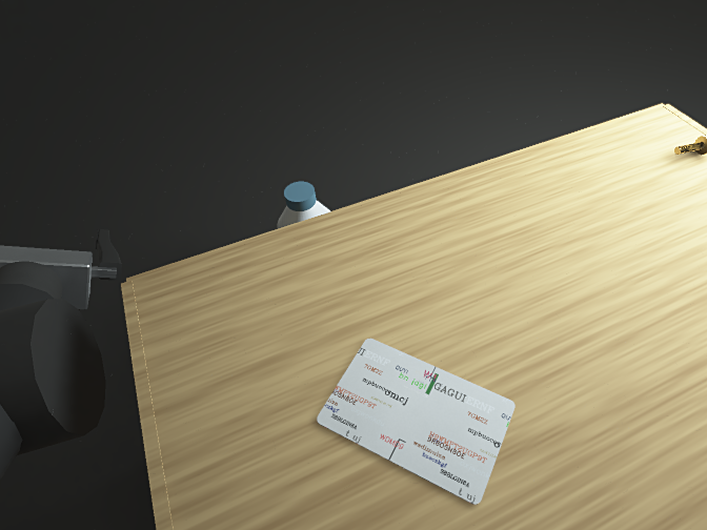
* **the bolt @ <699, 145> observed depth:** 34.1 cm
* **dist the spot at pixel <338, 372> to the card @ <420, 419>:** 5.0 cm
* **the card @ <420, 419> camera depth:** 23.6 cm
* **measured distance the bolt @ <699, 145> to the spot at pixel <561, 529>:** 30.0 cm
